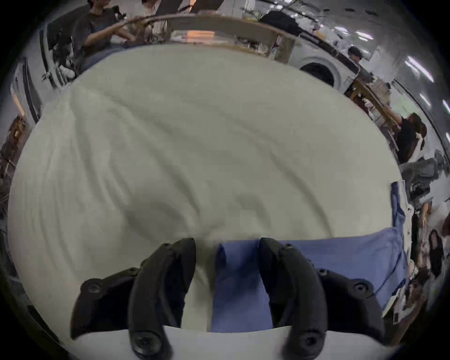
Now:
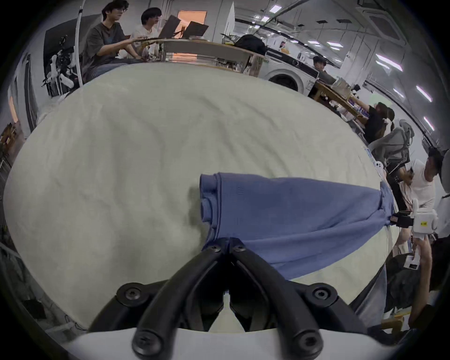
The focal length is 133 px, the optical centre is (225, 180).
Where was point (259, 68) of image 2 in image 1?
[289, 52]
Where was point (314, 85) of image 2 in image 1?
[353, 82]
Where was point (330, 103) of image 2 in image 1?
[364, 101]
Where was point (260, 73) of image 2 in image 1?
[290, 58]
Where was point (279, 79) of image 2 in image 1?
[312, 68]
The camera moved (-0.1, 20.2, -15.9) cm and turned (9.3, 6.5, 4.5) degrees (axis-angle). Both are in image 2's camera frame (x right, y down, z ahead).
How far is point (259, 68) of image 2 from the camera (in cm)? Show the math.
Same point in image 1: (289, 52)
Lens distortion: too large to triangulate
Estimated depth ≈ 93.2 cm
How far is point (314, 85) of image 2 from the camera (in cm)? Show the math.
Same point in image 1: (353, 82)
Lens distortion: too large to triangulate
Estimated depth ≈ 97.8 cm
